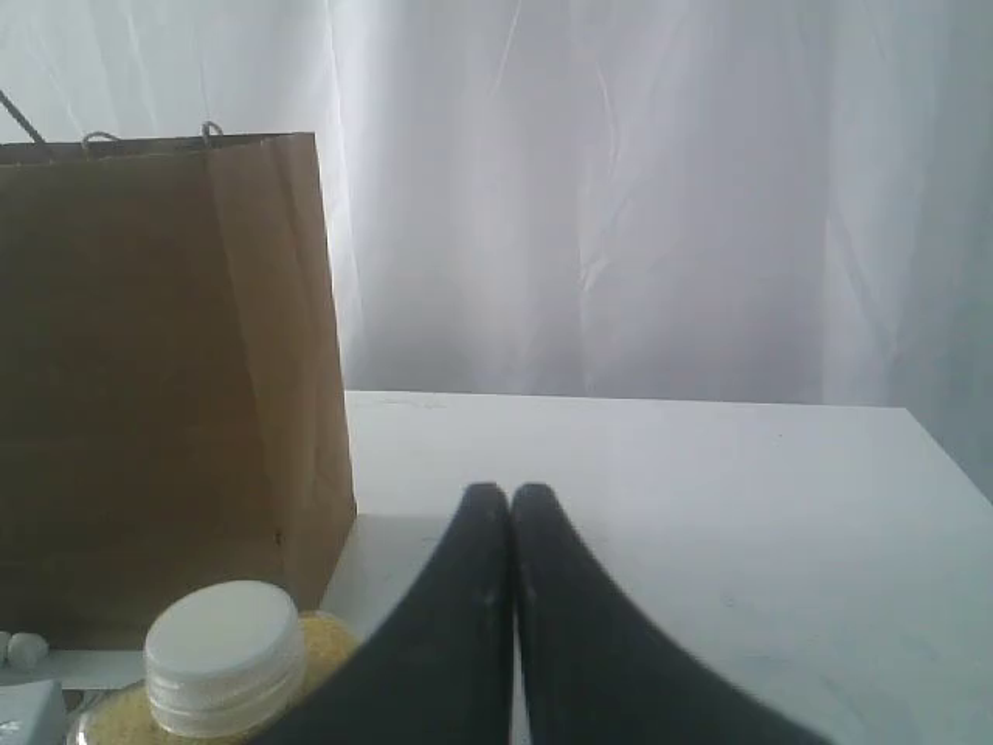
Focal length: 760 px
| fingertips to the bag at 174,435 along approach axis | 242 mm |
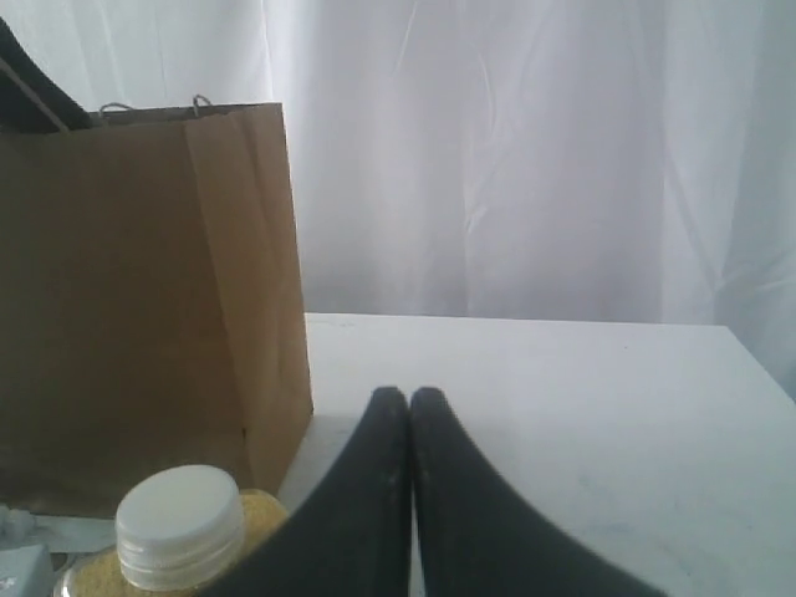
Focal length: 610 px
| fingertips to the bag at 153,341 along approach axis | 242 mm |
